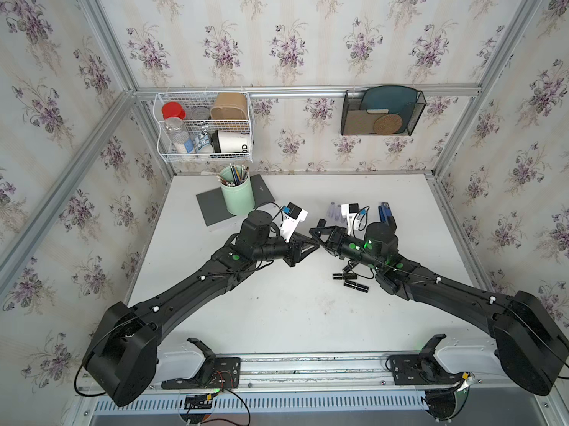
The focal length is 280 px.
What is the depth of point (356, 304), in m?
0.88
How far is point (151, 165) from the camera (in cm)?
112.1
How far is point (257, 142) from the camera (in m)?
1.16
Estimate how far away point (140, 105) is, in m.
0.97
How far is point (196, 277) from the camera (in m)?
0.53
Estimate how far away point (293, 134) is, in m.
1.14
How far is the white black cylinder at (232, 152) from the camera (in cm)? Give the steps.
Edge pixels: (214, 153), (250, 152)
Physical size: about 11.9 cm
Apparent size = sqrt((250 - 214)^2 + (153 - 152)^2) = 36 px
Depth = focal length * physical size / apparent size = 280 * 11.9 / 36 = 92.6 cm
